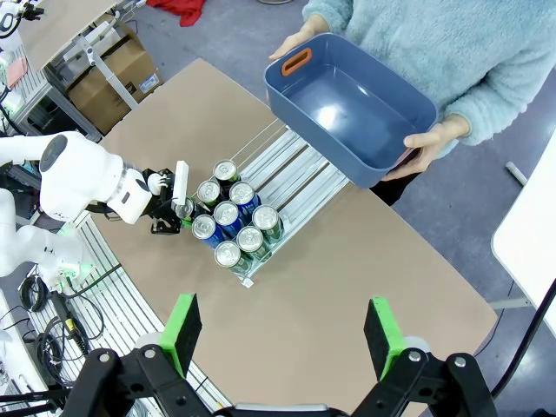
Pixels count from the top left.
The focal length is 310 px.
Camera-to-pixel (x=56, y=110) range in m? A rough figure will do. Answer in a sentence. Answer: The z-distance from the camera to pixel (x=56, y=110) is 1.8 m.
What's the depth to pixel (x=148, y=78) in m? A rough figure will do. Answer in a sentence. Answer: From where the picture was taken, pixel (x=148, y=78) is about 1.9 m away.
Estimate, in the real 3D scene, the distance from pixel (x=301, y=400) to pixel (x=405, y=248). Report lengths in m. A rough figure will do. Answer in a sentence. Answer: The real-world distance between pixel (x=301, y=400) and pixel (x=405, y=248) is approximately 0.4 m.
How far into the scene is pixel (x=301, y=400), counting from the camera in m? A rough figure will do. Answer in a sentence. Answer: From where the picture was taken, pixel (x=301, y=400) is about 0.6 m away.
